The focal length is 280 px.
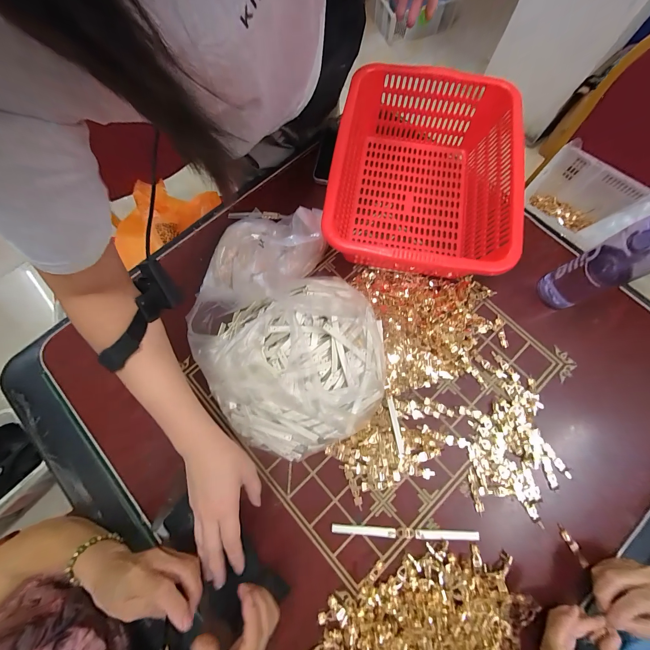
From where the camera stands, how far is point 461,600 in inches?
15.44

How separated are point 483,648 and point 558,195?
111.8 cm

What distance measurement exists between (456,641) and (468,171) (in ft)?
2.554

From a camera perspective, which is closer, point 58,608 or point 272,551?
point 272,551

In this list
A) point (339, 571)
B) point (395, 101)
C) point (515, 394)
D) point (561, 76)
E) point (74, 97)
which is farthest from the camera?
point (561, 76)

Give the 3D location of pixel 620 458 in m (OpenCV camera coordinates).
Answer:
(0.500, 0.227, 0.478)

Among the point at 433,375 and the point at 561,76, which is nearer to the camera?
the point at 433,375

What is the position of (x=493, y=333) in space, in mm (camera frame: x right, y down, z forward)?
(306, 15, 513)

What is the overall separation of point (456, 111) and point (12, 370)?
0.966 meters

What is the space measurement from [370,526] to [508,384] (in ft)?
1.073

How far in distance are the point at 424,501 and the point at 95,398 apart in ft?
1.889

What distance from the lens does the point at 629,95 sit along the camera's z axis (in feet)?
2.733

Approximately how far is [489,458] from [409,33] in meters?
2.283

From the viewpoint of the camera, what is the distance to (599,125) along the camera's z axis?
2.844 feet

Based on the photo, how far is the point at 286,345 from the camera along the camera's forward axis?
40.2 cm

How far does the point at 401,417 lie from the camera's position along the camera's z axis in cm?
47.1

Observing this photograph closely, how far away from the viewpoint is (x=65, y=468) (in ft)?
1.550

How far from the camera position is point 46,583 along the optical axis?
0.544 m

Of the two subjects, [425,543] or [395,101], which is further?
[395,101]

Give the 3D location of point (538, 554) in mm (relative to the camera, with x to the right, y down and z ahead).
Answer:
(319, 344, 423)

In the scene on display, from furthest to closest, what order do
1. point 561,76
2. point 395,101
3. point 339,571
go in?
point 561,76
point 395,101
point 339,571

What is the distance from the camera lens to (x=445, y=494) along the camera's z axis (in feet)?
1.462

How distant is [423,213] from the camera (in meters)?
0.574
